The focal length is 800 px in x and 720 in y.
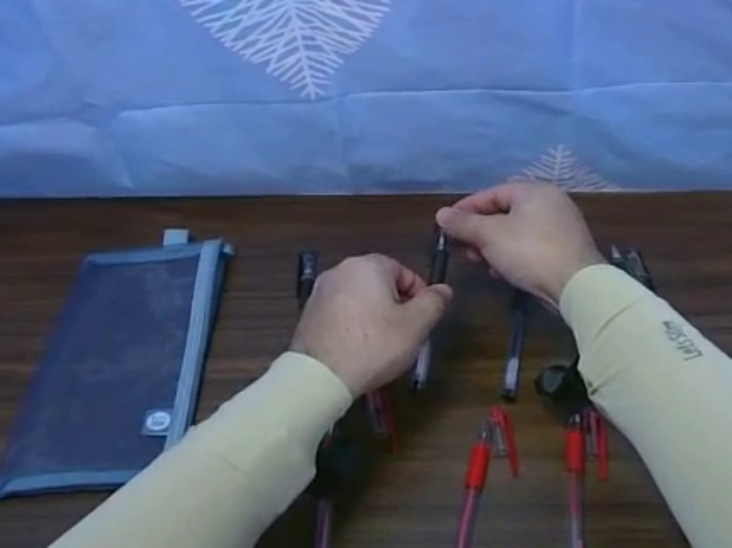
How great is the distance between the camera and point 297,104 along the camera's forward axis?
0.626 m

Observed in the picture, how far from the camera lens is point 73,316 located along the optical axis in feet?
2.102

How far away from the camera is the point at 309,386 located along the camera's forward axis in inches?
17.77

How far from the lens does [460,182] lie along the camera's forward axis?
0.725 metres

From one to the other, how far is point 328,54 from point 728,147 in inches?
13.72

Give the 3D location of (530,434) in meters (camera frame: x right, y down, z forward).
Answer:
(0.110, 0.117, 0.556)

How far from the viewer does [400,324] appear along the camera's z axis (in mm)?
492

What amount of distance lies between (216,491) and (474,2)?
15.16 inches

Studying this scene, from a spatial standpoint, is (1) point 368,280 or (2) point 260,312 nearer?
(1) point 368,280

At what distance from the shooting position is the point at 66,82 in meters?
0.599

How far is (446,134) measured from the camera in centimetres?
64.8

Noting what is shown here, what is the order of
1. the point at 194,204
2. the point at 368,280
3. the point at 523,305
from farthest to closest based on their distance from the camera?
1. the point at 194,204
2. the point at 523,305
3. the point at 368,280

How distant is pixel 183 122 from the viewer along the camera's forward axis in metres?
0.646

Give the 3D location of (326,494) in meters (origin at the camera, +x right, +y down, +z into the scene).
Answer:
(-0.023, 0.149, 0.534)

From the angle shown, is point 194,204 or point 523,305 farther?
point 194,204

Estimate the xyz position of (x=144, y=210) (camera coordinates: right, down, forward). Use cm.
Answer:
(-20.4, -6.6, 75.5)

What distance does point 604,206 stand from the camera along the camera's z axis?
2.301ft

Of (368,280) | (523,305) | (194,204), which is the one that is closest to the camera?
(368,280)

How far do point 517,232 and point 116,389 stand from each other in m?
0.301

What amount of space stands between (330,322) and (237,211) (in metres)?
0.301

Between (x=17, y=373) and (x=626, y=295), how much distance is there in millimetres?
437

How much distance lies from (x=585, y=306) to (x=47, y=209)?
1.697 feet
